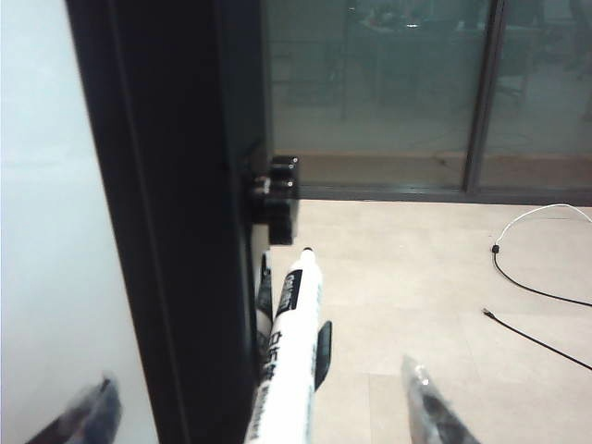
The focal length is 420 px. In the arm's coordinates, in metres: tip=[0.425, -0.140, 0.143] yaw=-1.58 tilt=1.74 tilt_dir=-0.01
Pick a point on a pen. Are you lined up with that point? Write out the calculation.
Pen: at (287, 355)
Where the gripper would land if it went straight down: (263, 415)
Offset right in the picture ≈ 0.005 m
Offset up in the picture ≈ 0.021 m
Picture right, in the arm's axes = (cos(yaw), sin(yaw)) = (cos(-1.58), sin(-1.58)) = (-0.009, -1.000)
Picture up, in the arm's axes = (-sin(yaw), cos(yaw)) = (1.000, -0.009)
Move = offset right × picture right + offset up × picture up = 0.005 × (-0.009, -1.000) + 0.021 × (1.000, -0.009) = (0.021, -0.005) m
New position = tip + move = (0.425, -0.140) + (0.021, -0.005) = (0.446, -0.145) m
Distance to move = √(0.021² + (-0.005)²) = 0.022 m
Lined up (within 0.02 m)? 0.022 ≥ 0.02, so no
